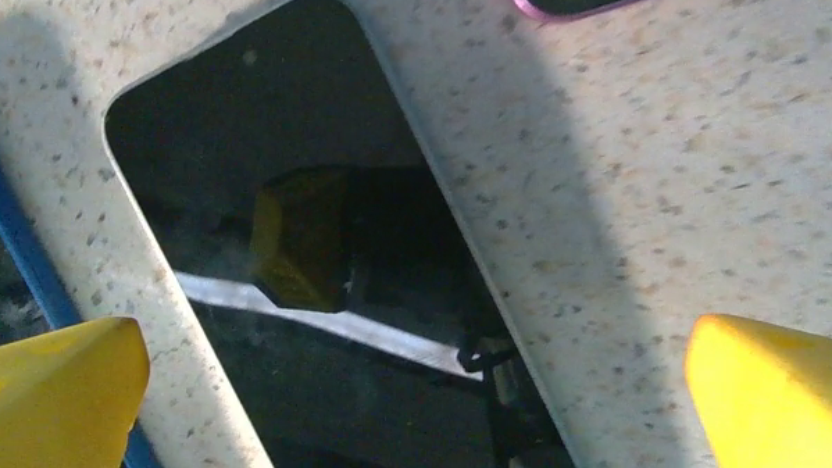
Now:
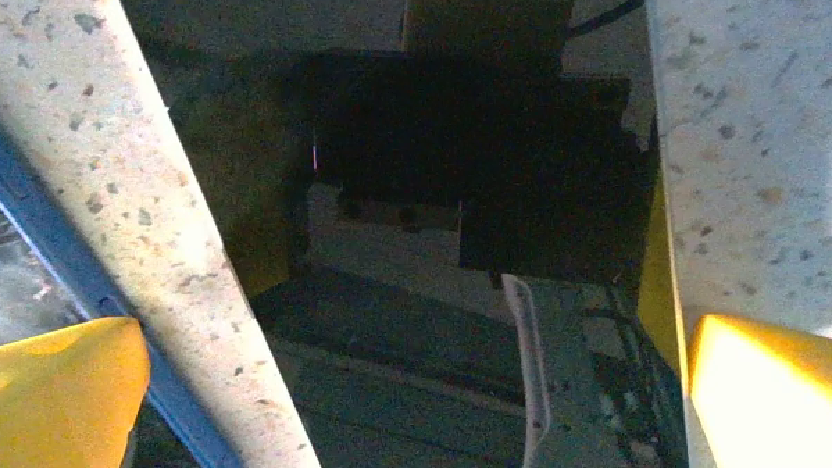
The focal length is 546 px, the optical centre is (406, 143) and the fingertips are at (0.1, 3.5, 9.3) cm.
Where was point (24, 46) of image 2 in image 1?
[64, 191]
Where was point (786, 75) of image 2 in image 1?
[529, 185]
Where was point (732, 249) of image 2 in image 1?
[526, 307]
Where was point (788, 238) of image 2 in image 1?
[561, 297]
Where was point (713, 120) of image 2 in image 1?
[492, 216]
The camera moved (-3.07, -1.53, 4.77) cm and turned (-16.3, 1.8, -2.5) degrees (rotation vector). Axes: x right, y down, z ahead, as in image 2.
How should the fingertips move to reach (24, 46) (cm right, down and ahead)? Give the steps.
In image 1: (64, 191)
Lens distortion: small, but there's too little parallax to triangulate reliably
Depth by eye: about 9.2 cm
Right of the camera = (x - centre x) * depth / focal length = (24 - 406) * 9.2 / 546 = -6.4 cm
Down from the camera = (y - centre y) * depth / focal length = (46 - 143) * 9.2 / 546 = -1.6 cm
Offset = (right, down, depth) - fingertips = (-6.4, -1.6, 9.2) - (0.1, 3.5, 9.3) = (-6.5, -5.1, -0.1) cm
Between the fingers? no
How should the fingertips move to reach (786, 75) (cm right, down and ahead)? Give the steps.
In image 1: (529, 185)
Lens distortion: small
Without the rotation = (529, 185) rotated by (16.3, -1.8, 2.5) degrees = (514, 33)
Parallax in x = 514 - 786 = -272 px
Pixels from centre = 514 - 406 = 108 px
Depth = (focal length * move right - pixels from centre * move ahead) / parallax = (546 * (-3.07) - 108 * 4.77) / (-272) = (-1676.22 - 515.16) / (-272) = -2191.38 / (-272) = 8.1 cm
Right of the camera = (x - centre x) * depth / focal length = (786 - 406) * 8.1 / 546 = 5.6 cm
Down from the camera = (y - centre y) * depth / focal length = (75 - 143) * 8.1 / 546 = -1.0 cm
Offset = (right, down, depth) - fingertips = (5.6, -1.0, 8.1) - (0.1, 3.5, 9.3) = (5.5, -4.5, -1.2) cm
Between the fingers? no
